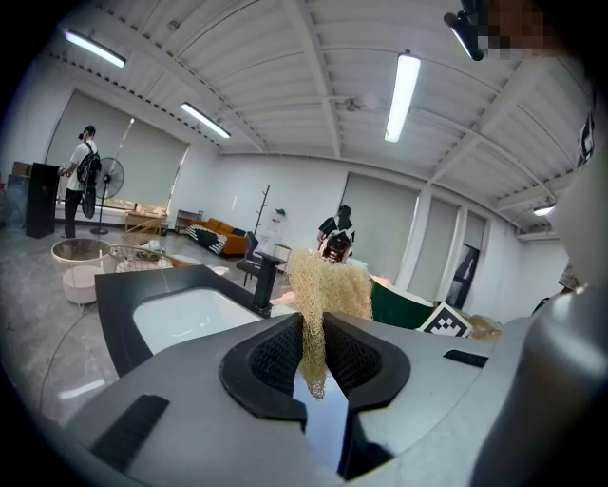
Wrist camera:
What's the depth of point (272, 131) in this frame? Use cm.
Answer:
256.0 centimetres
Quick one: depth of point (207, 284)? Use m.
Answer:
0.479 metres
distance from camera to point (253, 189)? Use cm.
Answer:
333.8 centimetres
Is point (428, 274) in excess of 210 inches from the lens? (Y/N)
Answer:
N
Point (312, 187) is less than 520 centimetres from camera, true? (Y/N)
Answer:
Y
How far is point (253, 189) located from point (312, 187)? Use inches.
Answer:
59.1 inches
